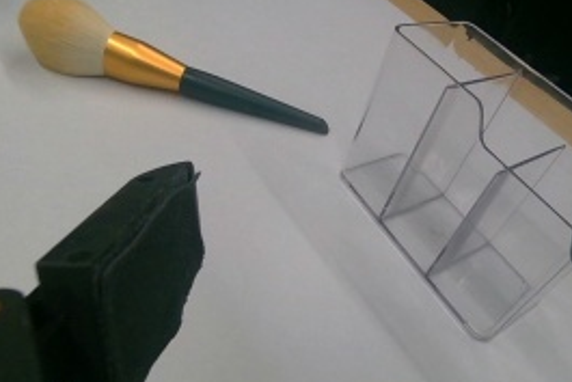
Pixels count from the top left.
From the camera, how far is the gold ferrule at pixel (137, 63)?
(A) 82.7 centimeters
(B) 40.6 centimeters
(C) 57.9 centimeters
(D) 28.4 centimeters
D
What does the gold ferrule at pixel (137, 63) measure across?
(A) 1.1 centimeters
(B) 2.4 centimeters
B
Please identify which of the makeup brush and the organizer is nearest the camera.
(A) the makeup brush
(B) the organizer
B
